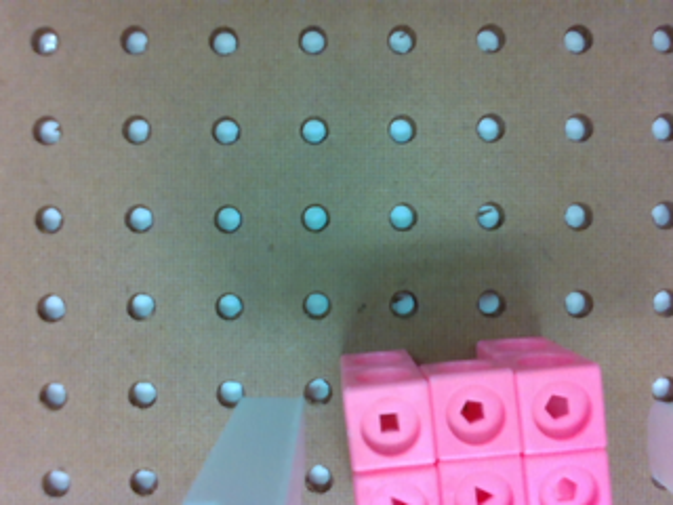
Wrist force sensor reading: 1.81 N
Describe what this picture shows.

A gripper's fingers reach in at the edges near some joined pink plastic cubes, with a brown board full of evenly spaced holes behind them.

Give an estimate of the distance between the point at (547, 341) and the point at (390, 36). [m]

approx. 0.097 m

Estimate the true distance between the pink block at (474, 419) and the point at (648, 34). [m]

approx. 0.121 m

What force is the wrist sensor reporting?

The wrist sensor is reporting 1.81 N.

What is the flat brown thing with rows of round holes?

It is a perforated hardboard panel, also called pegboard.

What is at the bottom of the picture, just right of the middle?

It is a group of pink plastic cubes with round studs joined together.

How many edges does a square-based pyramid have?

A square-based pyramid has eight edges.

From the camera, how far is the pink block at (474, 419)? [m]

approx. 0.153 m

